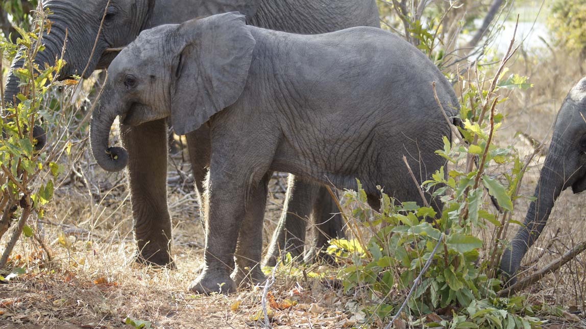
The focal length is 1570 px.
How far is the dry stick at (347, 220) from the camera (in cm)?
815.6
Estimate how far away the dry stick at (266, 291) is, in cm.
731.4
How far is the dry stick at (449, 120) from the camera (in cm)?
743.0
